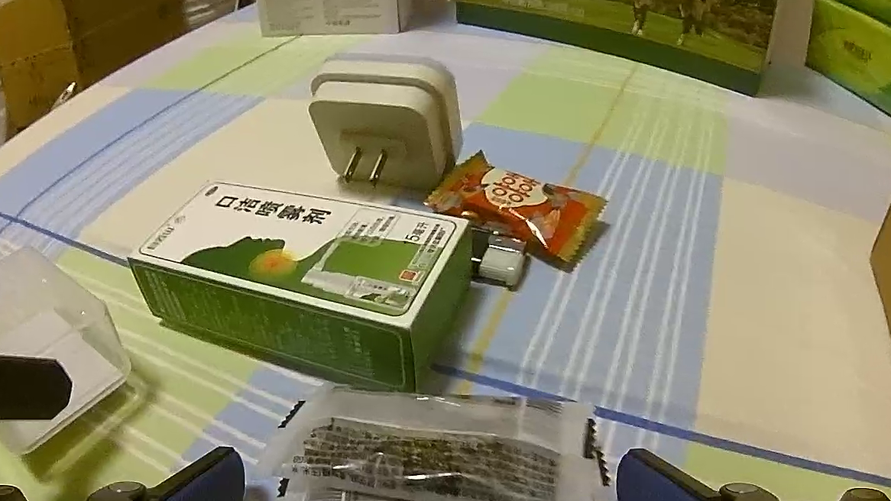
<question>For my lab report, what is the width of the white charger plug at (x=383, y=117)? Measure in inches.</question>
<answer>2.6 in.</answer>
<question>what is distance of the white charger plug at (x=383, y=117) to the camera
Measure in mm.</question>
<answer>226 mm.</answer>
